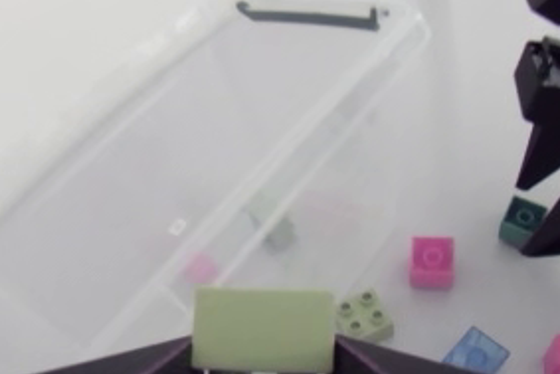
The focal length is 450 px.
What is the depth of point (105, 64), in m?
0.587
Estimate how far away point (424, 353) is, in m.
0.276
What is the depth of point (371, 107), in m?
0.198
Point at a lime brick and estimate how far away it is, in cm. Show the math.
Position in the image: (264, 327)
Edges: (262, 372), (264, 289)
Apparent size = sqrt((264 - 262)^2 + (372 - 289)^2) = 83 px
Real size ≈ 1.9 cm
Distance = focal length * real size / apparent size = 450 * 1.9 / 83 = 10.3 cm
